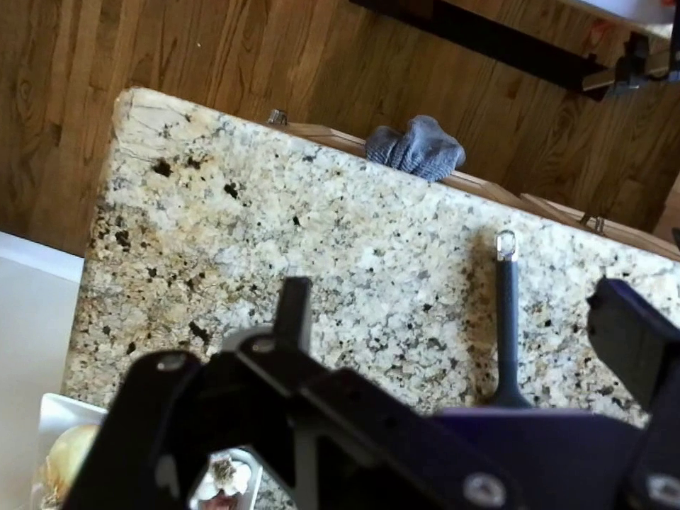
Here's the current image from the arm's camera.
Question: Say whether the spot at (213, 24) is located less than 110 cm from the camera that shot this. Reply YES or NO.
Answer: NO

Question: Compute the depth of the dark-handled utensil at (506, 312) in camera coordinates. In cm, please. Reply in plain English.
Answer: Approximately 52 cm.

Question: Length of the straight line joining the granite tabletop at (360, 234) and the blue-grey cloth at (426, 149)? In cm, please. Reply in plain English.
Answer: Looks like 19 cm.

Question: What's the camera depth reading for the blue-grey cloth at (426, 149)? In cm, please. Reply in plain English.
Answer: The blue-grey cloth at (426, 149) sits about 66 cm away.

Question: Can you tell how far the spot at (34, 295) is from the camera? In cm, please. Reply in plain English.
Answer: 140 cm, roughly.

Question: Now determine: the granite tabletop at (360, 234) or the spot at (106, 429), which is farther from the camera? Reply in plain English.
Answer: Farther: the granite tabletop at (360, 234)

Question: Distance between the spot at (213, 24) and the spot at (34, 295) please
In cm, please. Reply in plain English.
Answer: Just about 86 cm.

